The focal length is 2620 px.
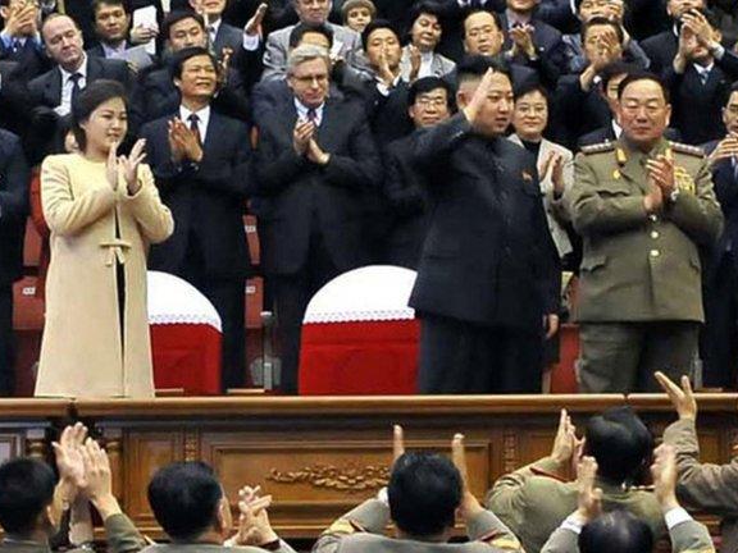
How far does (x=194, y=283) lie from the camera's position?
12.5 metres

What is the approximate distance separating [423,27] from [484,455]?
4.86 m

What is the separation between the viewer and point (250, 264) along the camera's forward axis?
12.7m

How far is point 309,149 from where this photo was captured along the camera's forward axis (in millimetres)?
12204

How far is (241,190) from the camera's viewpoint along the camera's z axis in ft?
40.7

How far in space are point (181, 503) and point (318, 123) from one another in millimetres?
5588

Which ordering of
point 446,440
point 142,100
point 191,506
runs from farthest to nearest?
1. point 142,100
2. point 446,440
3. point 191,506

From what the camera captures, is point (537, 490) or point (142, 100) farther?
point (142, 100)

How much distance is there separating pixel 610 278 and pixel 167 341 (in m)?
2.03

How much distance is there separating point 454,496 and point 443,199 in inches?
132

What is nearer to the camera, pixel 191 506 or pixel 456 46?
pixel 191 506

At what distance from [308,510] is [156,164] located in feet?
11.3

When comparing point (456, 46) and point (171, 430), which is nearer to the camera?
point (171, 430)

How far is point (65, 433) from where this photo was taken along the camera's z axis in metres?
7.76

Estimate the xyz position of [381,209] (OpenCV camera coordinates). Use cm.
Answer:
(6, -32, 1264)

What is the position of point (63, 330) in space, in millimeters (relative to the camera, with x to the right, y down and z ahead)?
(-1180, 210, 10114)

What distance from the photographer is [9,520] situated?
7320 mm

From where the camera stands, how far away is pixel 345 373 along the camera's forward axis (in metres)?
10.9

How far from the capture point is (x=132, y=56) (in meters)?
13.8

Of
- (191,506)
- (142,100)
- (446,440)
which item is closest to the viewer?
(191,506)

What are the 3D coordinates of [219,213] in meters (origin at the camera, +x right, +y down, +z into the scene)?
(-0.71, -0.30, 12.46)

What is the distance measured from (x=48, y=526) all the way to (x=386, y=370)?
3.69 m

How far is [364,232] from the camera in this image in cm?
1258
